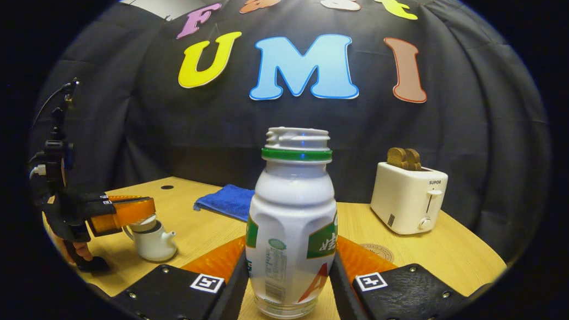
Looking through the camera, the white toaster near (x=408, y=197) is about 0.272m away.
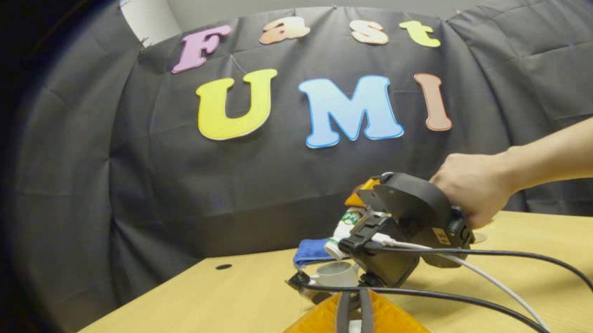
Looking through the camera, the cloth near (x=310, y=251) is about 0.598m away.
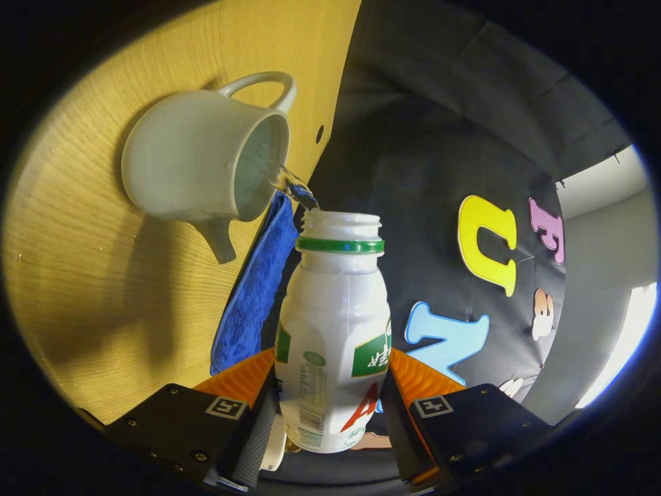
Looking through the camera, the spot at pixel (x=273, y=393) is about 0.089m away.
